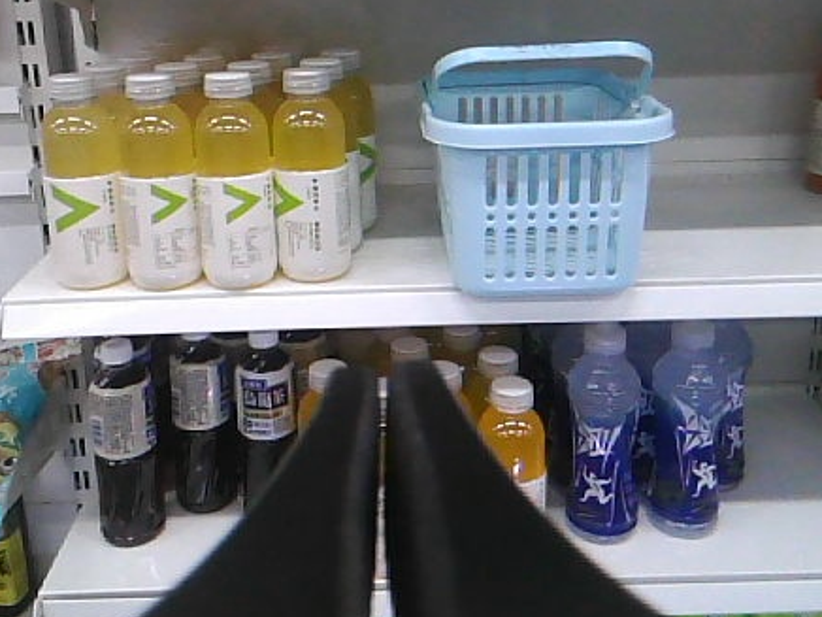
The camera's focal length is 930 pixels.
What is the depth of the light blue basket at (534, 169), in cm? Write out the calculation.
Actual size: about 16.5 cm
Opposite edges: (438, 173), (649, 165)
Size in the image = sqrt((649 - 438)^2 + (173 - 165)^2) = 211 px
Depth = focal length * actual size / size in the image = 930 * 16.5 / 211 = 72.7 cm
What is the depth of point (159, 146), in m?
0.78
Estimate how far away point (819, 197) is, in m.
1.02
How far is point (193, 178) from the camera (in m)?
0.79
